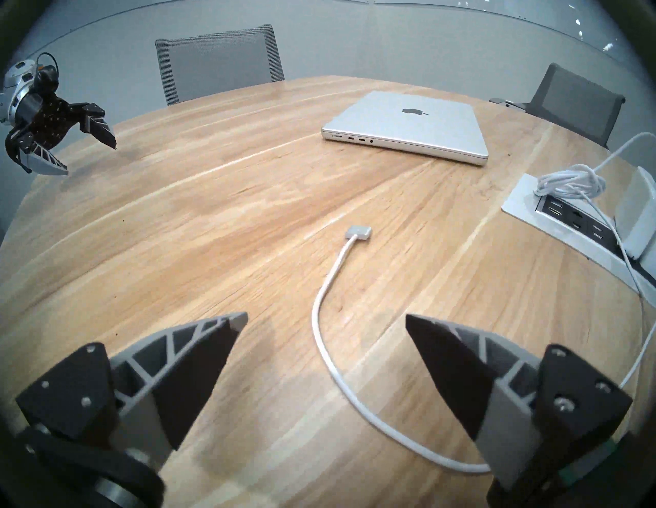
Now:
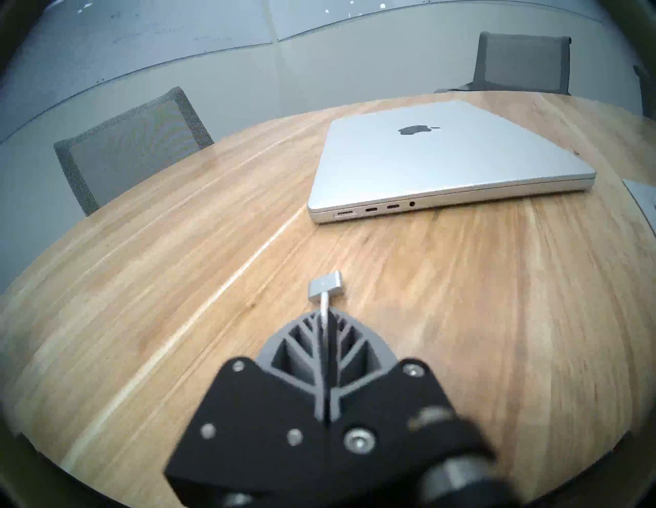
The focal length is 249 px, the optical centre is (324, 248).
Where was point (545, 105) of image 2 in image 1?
[542, 131]
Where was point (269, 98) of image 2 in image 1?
[348, 54]
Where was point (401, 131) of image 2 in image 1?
[404, 110]
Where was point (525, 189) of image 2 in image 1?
[434, 151]
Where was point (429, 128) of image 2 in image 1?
[421, 113]
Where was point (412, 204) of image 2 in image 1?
[371, 141]
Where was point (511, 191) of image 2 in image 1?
[425, 150]
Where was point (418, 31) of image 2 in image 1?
[506, 41]
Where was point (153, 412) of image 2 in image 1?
[227, 174]
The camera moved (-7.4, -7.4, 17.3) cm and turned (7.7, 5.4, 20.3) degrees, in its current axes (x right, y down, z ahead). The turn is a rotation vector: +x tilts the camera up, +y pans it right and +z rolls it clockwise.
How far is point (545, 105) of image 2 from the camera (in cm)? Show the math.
In image 1: (542, 131)
Lens distortion: too large to triangulate
Depth by eye ≈ 35.5 cm
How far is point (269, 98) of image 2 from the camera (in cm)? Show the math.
In image 1: (348, 54)
Lens distortion: too large to triangulate
Depth by eye ≈ 227.2 cm
